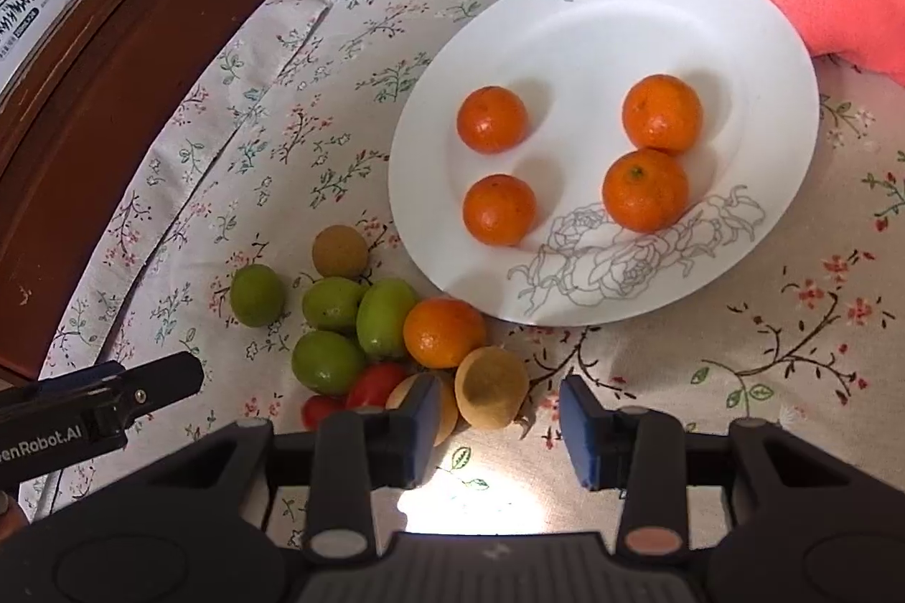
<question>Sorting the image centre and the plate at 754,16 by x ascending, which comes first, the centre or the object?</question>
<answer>the centre</answer>
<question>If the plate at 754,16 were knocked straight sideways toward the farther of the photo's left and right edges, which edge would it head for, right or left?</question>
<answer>left</answer>
